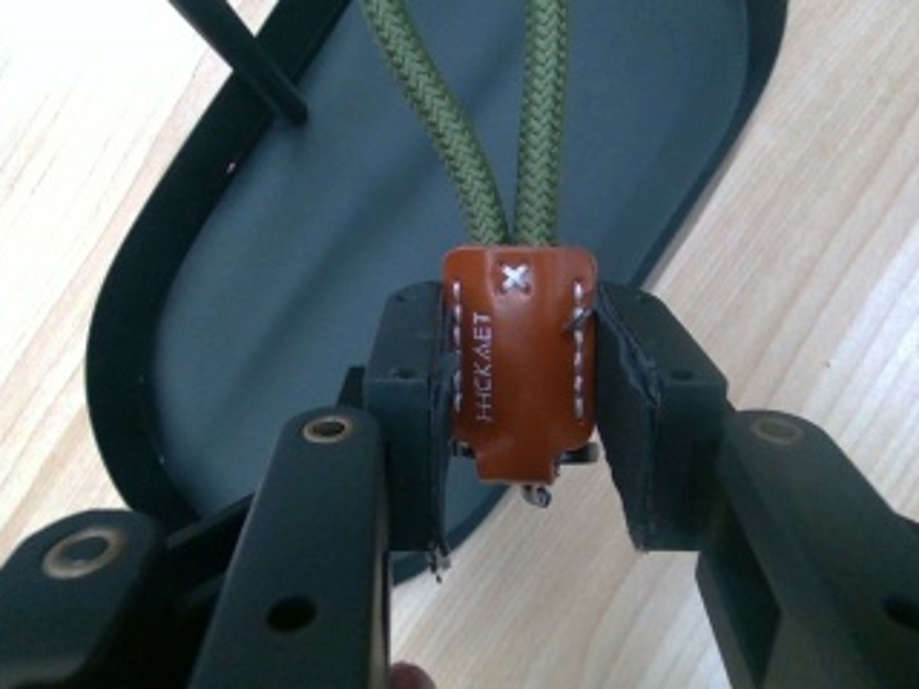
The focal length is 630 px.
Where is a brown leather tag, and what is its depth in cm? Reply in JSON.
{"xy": [518, 288], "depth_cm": 9.5}
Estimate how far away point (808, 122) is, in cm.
22.3
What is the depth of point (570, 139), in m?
0.23
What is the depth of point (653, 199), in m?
0.23
